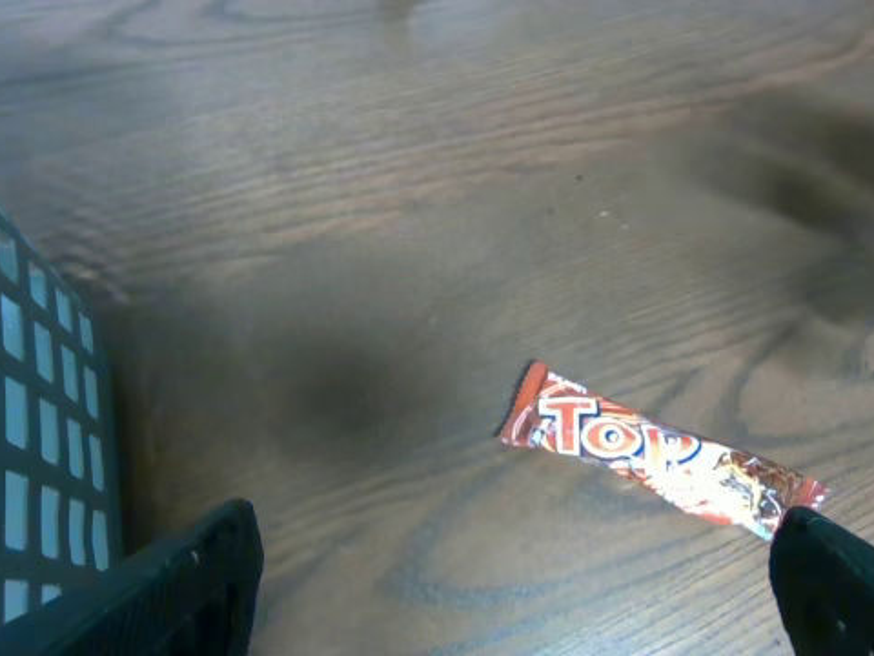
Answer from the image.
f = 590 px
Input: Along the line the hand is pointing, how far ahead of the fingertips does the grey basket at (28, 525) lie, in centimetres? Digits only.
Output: 7.9
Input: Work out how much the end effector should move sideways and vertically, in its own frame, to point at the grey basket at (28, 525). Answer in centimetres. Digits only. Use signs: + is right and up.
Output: [-16.8, -7.7]
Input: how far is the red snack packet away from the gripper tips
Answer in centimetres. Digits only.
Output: 28.5
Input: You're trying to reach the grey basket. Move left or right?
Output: left
